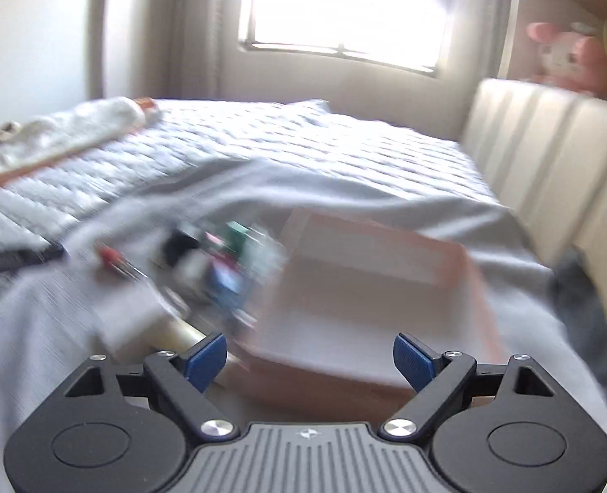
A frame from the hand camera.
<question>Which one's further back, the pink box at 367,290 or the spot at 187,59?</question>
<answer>The spot at 187,59</answer>
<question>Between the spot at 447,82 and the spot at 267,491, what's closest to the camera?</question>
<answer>The spot at 267,491</answer>
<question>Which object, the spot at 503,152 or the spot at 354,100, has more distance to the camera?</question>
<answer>The spot at 354,100</answer>
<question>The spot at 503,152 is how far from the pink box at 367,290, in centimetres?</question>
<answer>66.3 centimeters</answer>
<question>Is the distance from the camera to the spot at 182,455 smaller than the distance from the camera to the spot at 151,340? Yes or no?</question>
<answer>Yes</answer>
